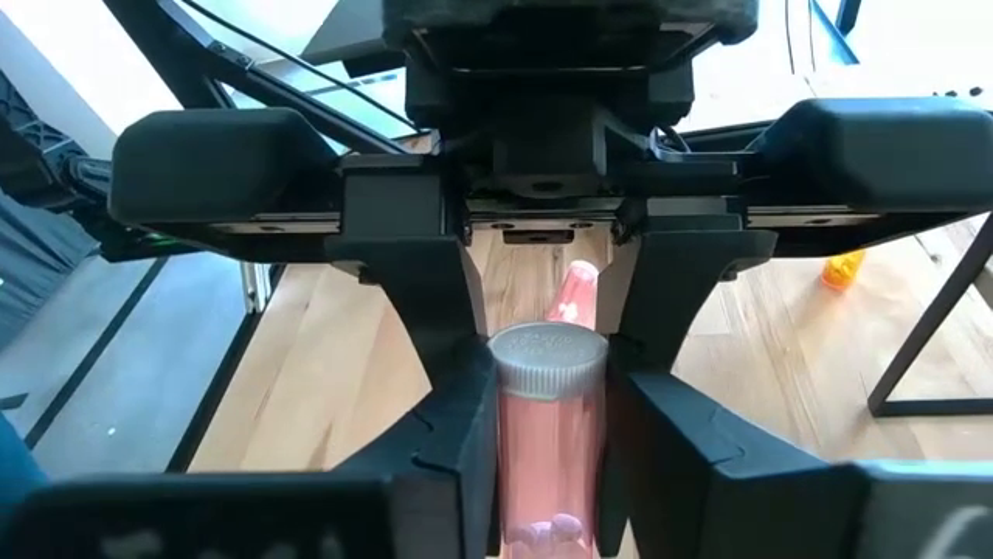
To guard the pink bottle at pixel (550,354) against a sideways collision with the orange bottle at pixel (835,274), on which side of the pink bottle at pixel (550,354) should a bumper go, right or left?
right

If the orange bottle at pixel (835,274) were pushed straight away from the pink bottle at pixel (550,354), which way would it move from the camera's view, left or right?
right

